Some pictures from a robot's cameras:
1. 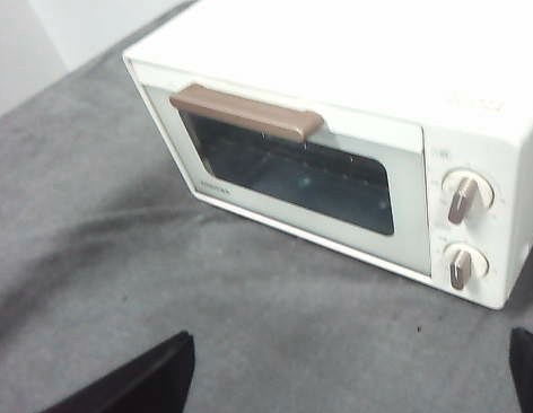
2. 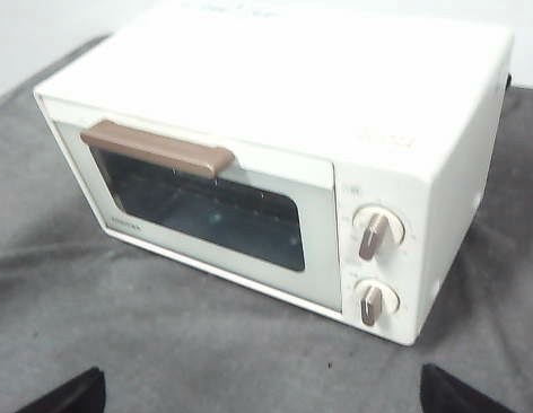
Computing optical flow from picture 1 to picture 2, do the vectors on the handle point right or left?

left

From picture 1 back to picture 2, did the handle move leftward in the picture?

yes

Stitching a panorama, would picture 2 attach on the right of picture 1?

yes

